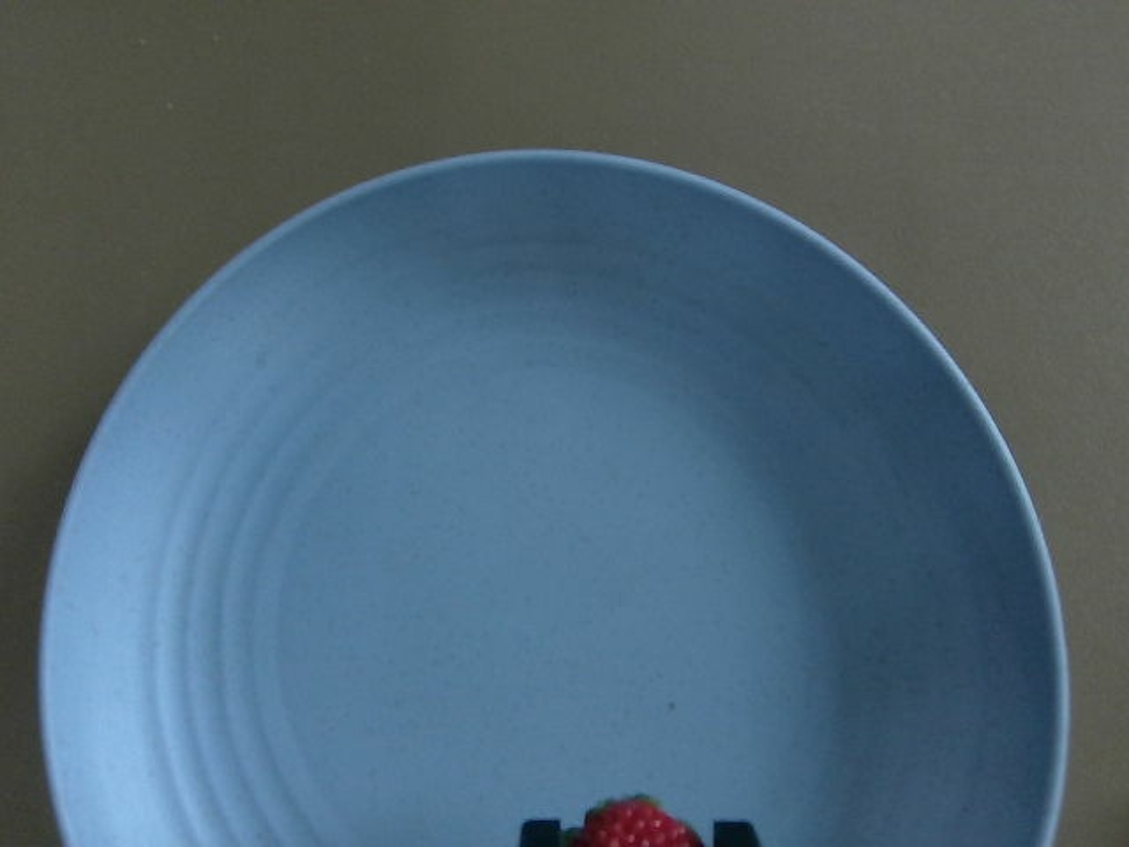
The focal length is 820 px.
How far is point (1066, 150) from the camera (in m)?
0.20
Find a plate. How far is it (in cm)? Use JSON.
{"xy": [531, 532], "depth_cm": 20.4}
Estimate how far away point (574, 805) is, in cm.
19.5
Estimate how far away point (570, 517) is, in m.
0.20
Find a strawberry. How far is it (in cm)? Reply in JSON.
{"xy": [634, 823], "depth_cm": 13.1}
